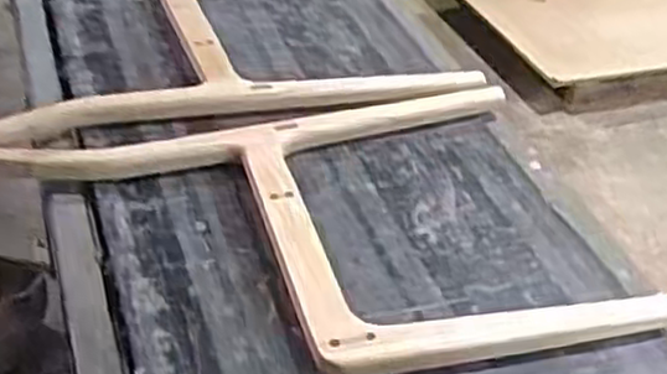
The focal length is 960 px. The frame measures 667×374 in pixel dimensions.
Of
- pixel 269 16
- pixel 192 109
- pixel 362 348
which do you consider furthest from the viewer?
pixel 269 16

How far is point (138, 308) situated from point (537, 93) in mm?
1872

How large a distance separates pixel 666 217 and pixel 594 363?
58.16 inches

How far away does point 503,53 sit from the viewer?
2.765 metres

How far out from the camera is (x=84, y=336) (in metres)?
1.055

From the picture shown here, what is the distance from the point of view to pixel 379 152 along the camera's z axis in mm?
1317

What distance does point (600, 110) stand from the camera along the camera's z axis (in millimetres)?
2775

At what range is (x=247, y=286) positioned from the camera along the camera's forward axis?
108.6 cm

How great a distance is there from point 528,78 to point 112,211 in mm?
1803

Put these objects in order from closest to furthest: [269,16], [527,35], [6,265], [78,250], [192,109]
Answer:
[78,250] → [192,109] → [269,16] → [6,265] → [527,35]

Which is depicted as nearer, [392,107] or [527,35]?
[392,107]

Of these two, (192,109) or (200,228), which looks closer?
(200,228)

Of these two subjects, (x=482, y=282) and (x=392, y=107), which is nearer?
(x=482, y=282)

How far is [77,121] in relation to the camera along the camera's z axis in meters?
1.273

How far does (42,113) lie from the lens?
4.123ft

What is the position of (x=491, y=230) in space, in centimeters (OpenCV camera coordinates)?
(20.0, 5.6, 121.1)

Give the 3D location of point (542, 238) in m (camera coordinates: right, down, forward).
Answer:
(0.266, 0.066, 1.216)

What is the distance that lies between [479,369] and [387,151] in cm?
39.6

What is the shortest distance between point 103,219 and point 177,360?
245 mm

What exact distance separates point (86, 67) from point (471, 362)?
74.5cm

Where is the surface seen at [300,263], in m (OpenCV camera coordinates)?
(-0.037, 0.086, 1.089)

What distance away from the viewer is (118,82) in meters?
1.426

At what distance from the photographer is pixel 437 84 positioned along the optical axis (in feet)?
4.621
